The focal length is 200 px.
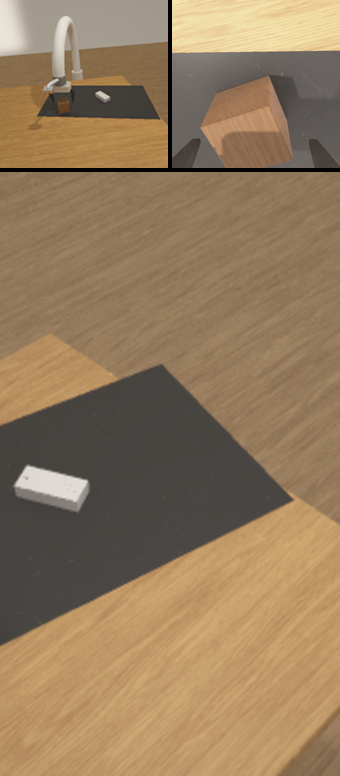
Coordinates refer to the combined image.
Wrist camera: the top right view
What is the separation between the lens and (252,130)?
0.501 ft

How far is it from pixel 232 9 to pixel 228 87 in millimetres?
75

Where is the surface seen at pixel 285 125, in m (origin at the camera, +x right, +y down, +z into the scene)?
(0.028, 0.040, 0.191)

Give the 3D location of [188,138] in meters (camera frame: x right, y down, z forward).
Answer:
(-0.078, 0.063, 0.233)

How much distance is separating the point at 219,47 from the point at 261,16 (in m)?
0.047

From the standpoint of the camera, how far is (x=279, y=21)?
0.567 ft

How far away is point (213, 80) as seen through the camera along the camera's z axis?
0.653 feet

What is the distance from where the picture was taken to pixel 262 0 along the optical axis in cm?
16.6

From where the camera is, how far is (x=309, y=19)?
171 millimetres

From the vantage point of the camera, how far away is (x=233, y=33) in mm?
179

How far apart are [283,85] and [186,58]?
0.097 metres

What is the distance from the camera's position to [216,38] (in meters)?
0.182

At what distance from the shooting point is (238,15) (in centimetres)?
17.2

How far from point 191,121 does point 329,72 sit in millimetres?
155

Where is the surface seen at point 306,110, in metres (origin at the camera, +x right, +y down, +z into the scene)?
(0.054, 0.028, 0.210)

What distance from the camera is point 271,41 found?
0.593ft

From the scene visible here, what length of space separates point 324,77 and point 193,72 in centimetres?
12.8
